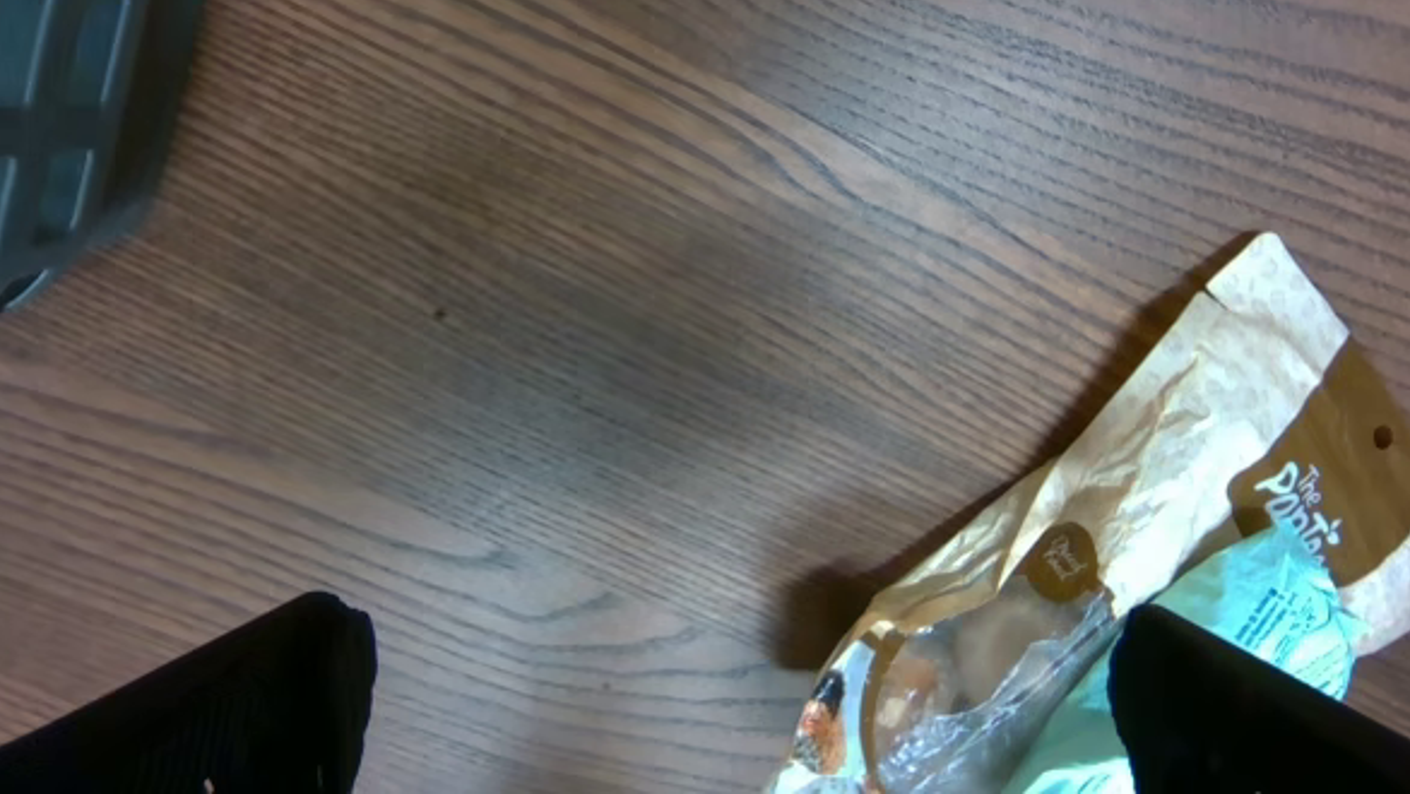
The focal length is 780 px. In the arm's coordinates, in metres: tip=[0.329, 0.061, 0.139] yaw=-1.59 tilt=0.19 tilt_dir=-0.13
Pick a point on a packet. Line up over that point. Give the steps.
Packet: at (1252, 436)
Where the gripper would land: (720, 347)
Gap right in the picture ≈ 0.153 m
Gap up in the picture ≈ -0.020 m
Picture right, in the arm's axes = (cos(yaw), sin(yaw)) = (cos(-1.59), sin(-1.59)) = (-0.019, -1.000)
Picture up, in the arm's axes = (-sin(yaw), cos(yaw)) = (1.000, -0.019)
Move = gap right · picture right + gap up · picture up = 0.153 · (-0.019, -1.000) + (-0.020) · (1.000, -0.019) = (-0.023, -0.153) m
Target = tip + move = (0.329, 0.061) + (-0.023, -0.153) = (0.306, -0.092) m
Length of the move = √((-0.023)² + (-0.153)²) = 0.155 m
Lined up before the move (within 0.02 m)? 0.155 ≥ 0.02, so no
